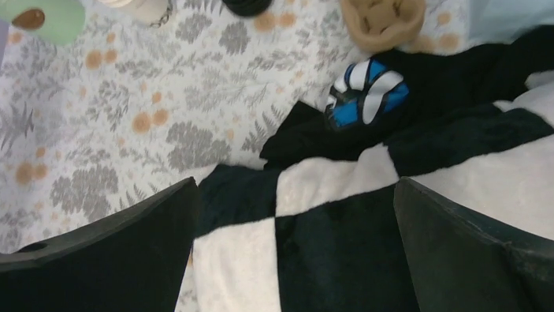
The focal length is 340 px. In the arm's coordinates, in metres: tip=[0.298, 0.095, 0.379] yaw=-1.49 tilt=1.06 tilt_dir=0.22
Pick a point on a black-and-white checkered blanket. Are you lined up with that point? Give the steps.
Black-and-white checkered blanket: at (300, 257)
Going straight down, the gripper lands at: (350, 191)
Error right in the image: about -0.051 m
Error up in the image: about -0.066 m
Image right, in the arm's axes = (cos(yaw), sin(yaw)) = (cos(-1.49), sin(-1.49)) = (0.081, -0.997)
Image up, in the arm's axes = (-sin(yaw), cos(yaw)) = (0.997, 0.081)
Move = error right * image right + error up * image up = -0.051 * (0.081, -0.997) + (-0.066) * (0.997, 0.081) = (-0.070, 0.046) m
Target = tip + move = (0.298, 0.095) + (-0.070, 0.046) = (0.228, 0.141) m
Length of the move = sqrt((-0.070)^2 + 0.046^2) = 0.084 m
Lined up (within 0.02 m)? 0.084 >= 0.02, so no
